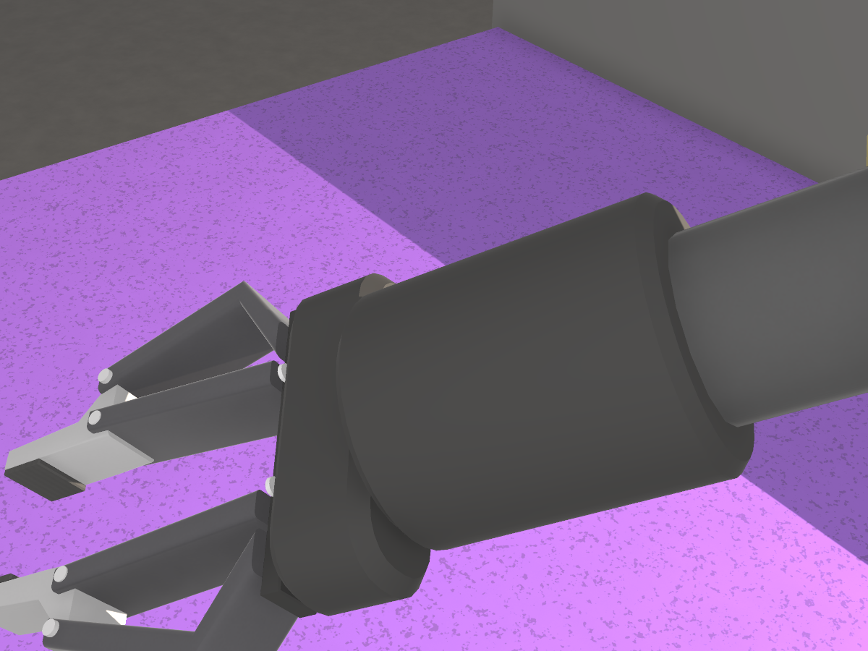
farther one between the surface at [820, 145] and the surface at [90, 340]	the surface at [820, 145]
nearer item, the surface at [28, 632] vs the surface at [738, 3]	the surface at [28, 632]
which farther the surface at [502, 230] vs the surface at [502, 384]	the surface at [502, 230]
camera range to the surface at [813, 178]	118.2 cm
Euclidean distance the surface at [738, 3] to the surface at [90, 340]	72.6 cm
